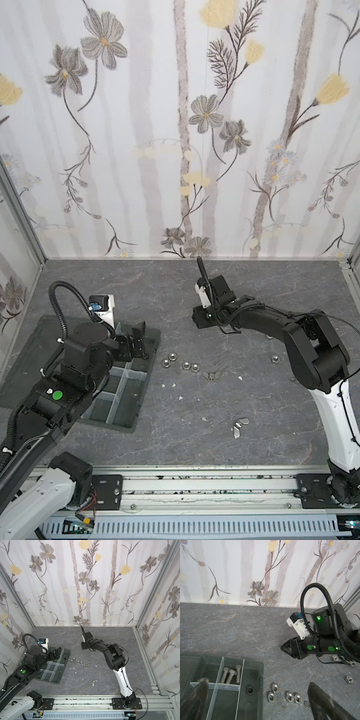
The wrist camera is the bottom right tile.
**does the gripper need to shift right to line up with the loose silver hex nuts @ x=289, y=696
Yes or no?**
yes

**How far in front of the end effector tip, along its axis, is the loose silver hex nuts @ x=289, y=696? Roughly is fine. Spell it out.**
thirteen centimetres

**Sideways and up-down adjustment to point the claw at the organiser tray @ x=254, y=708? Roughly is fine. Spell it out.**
left by zero centimetres, down by twenty-three centimetres

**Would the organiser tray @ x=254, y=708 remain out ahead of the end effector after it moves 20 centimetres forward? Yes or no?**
no

